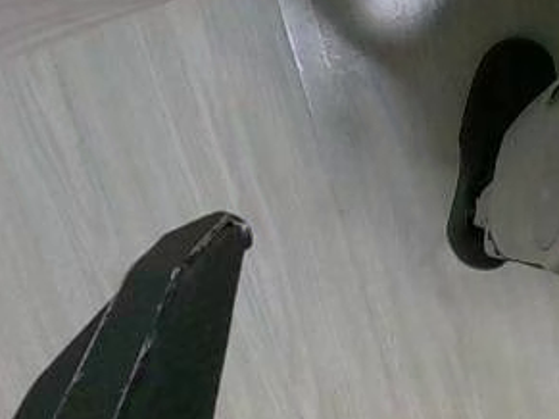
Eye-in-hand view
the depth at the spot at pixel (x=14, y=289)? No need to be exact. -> 70 cm.
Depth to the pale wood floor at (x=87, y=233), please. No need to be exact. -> 68 cm.
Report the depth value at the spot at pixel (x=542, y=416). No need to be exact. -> 69 cm.
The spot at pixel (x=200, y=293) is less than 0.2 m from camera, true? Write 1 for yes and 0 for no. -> 1
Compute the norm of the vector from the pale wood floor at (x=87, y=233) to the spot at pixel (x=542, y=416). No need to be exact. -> 42 cm.
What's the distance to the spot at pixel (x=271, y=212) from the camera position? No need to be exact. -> 65 cm.
